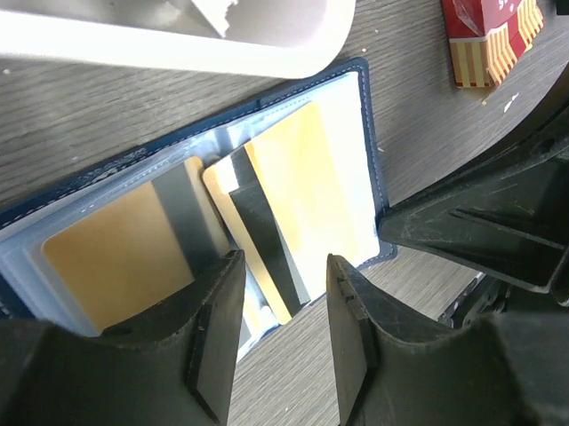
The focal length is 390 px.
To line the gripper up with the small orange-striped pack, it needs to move 11.2 centimeters to the right.
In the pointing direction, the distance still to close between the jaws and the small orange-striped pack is 12.5 centimeters.
